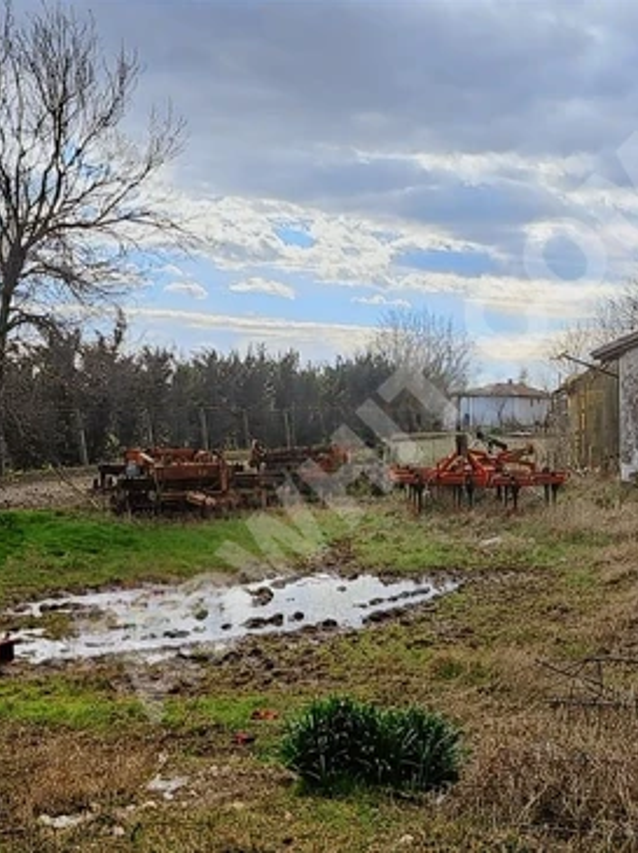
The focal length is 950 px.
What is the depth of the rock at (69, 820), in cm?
383.6
